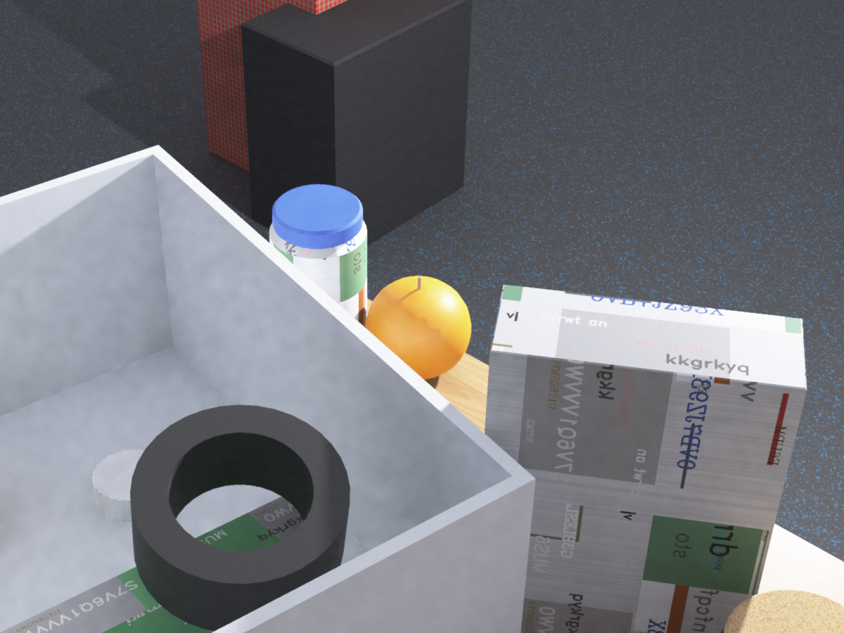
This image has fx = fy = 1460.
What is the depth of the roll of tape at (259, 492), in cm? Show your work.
True span ~ 12.0 cm
Edges: (134, 558), (337, 452)
Apparent span = sqrt((337 - 134)**2 + (558 - 452)**2) = 229 px
Distance = focal length * true span / apparent span = 1460 * 12.0 / 229 = 76.5 cm
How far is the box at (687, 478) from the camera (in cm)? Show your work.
True span ~ 14.3 cm
Edges: (513, 458), (782, 489)
Apparent span = sqrt((782 - 513)**2 + (489 - 458)**2) = 271 px
Distance = focal length * true span / apparent span = 1460 * 14.3 / 271 = 77.0 cm
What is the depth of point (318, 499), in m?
0.768
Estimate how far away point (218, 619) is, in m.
0.754
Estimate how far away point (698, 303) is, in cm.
231.7
